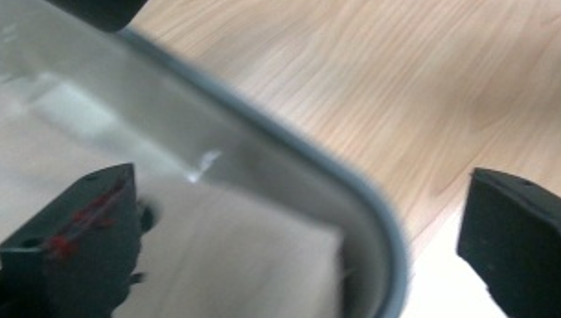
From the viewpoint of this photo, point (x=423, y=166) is 10 inches away.
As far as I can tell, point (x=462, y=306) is 8 inches from the camera.
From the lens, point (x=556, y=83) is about 12 inches away.
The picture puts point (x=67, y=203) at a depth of 3 inches.
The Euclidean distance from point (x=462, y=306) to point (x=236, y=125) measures 6 inches.
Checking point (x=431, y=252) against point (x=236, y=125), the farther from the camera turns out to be point (x=431, y=252).
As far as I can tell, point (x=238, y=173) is 8 inches from the camera.
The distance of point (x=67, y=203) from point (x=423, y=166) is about 9 inches.
